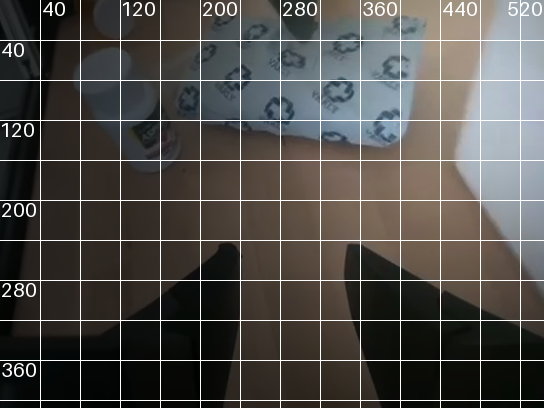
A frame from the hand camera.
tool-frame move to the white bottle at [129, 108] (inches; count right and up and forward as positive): [-4.1, 1.1, 6.6]
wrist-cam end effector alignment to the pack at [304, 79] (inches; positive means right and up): [0.8, 1.8]
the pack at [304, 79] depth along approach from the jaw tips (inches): 7.7
